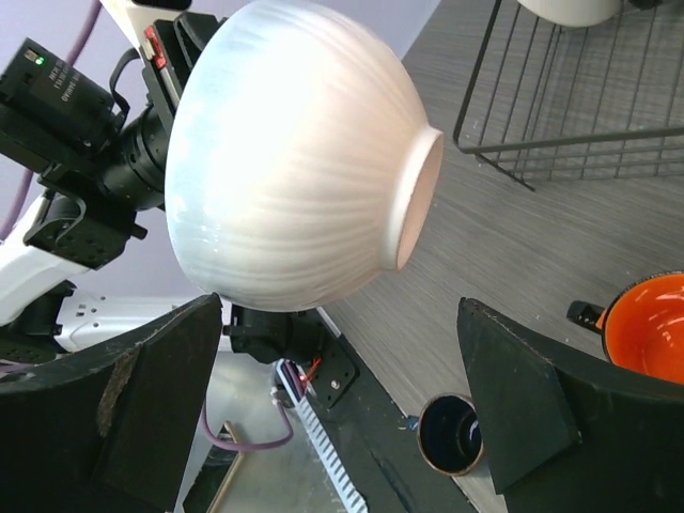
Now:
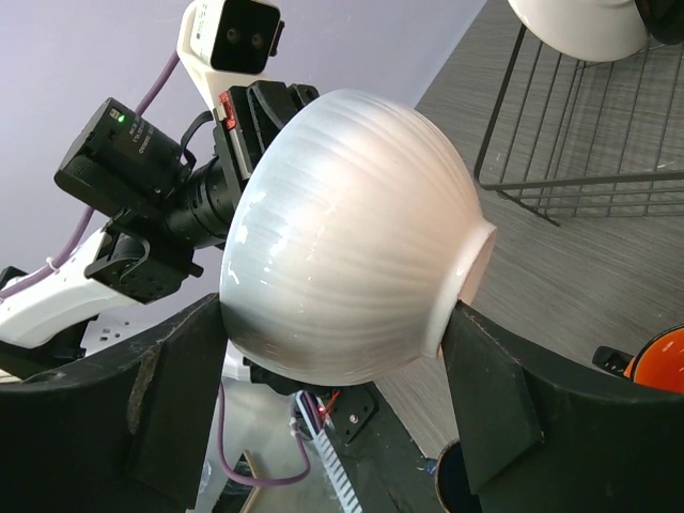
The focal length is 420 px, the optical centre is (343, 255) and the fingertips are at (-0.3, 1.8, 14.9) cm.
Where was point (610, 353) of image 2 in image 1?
[583, 306]
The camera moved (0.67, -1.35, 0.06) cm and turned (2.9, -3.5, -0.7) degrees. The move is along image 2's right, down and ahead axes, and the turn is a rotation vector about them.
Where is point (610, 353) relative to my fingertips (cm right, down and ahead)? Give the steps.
In image 1: (583, 306)
Lens distortion: small
Corrected for the turn = (583, 306) rotated by (-2.9, 3.5, 0.7) degrees = (620, 333)
Parallax in y = 333 − 353 = -20 px
Pixels from centre = 333 − 255 = 78 px
Depth = (focal length × move down − pixels from centre × move ahead) / parallax = (420 × (-1.35) − 78 × 0.06) / (-20) = (-567 − 4.68) / (-20) = -571.68 / (-20) = 28.6 cm
Right of the camera ≈ 18.4 cm
Down from the camera ≈ 6.7 cm
Offset = (right, down, depth) − fingertips = (18.4, 6.7, 28.6) − (-0.3, 1.8, 14.9) = (18.7, 4.9, 13.7) cm
Between the fingers? no
